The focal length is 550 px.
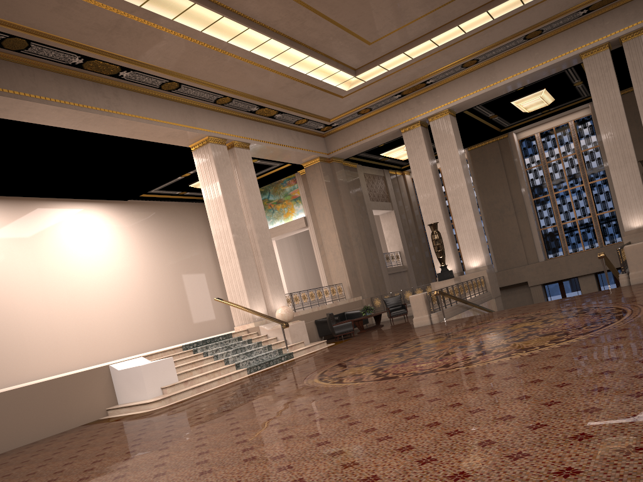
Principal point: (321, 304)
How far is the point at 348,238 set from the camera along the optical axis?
67.6ft

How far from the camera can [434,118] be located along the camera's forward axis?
1835 centimetres

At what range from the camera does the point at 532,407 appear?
4.09 meters

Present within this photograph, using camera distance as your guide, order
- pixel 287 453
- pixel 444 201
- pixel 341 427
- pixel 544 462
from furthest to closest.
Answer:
pixel 444 201 → pixel 341 427 → pixel 287 453 → pixel 544 462

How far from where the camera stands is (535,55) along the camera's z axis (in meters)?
16.3

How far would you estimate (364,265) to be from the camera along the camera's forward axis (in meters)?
20.9

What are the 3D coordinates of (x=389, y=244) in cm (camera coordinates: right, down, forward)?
(307, -271, 2496)

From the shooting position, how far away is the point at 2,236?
15.7 meters

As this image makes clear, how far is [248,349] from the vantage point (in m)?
13.8

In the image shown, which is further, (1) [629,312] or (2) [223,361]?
(2) [223,361]

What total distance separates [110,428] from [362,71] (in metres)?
12.0

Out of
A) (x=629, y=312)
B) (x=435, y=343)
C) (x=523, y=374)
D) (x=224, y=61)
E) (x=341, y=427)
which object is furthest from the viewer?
(x=224, y=61)

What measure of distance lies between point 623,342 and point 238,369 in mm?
8329

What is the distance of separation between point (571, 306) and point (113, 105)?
1062 cm

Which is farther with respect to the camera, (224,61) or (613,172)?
(613,172)

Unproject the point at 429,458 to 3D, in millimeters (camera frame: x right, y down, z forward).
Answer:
(680, 973, 3495)

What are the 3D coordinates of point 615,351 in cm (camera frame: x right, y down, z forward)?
(282, 45, 531)

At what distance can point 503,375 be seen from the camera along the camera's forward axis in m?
5.47

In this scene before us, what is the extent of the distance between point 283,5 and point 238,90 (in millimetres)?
3649

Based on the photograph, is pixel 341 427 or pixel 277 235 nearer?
pixel 341 427

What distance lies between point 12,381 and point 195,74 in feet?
31.3

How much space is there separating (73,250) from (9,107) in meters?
7.14

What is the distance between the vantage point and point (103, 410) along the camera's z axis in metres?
10.7
